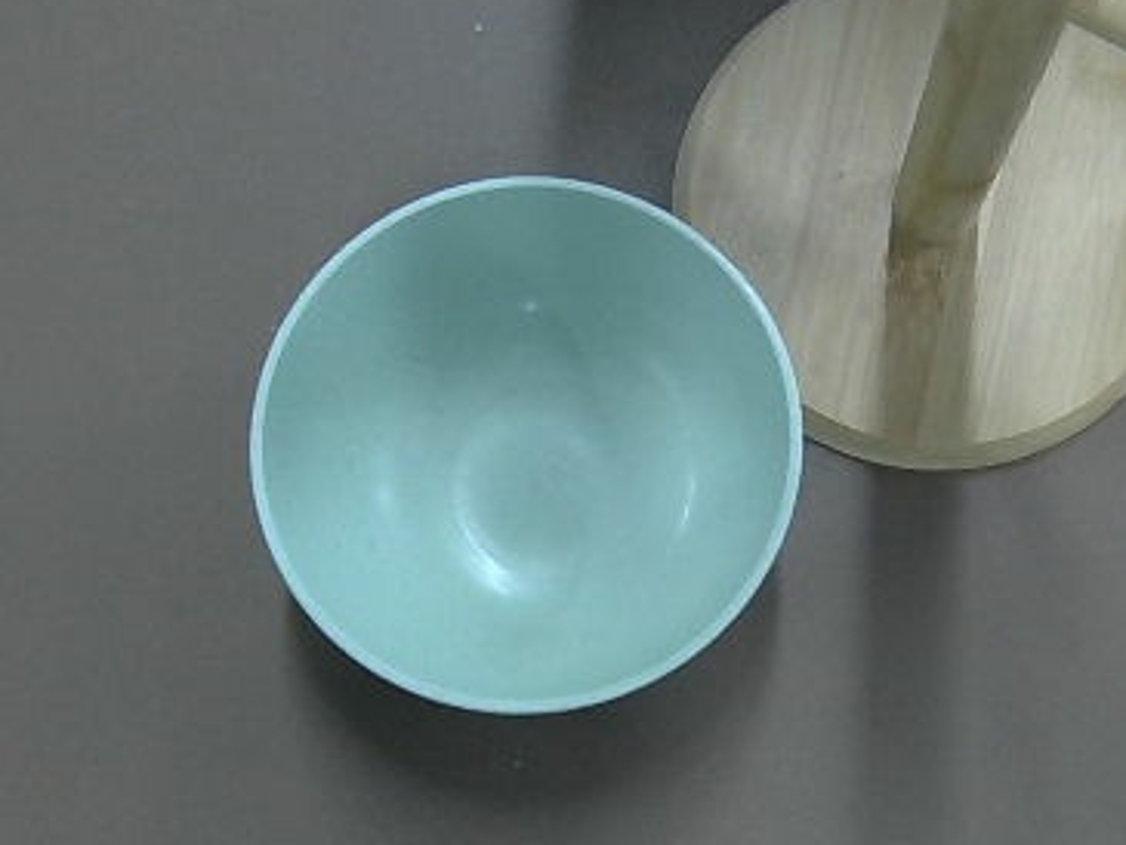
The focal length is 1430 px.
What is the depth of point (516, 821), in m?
0.39
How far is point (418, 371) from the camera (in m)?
0.38
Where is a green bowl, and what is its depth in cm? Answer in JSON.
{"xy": [525, 442], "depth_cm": 39.3}
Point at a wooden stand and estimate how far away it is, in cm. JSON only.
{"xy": [945, 177], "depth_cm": 35.5}
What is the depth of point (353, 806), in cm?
38.7
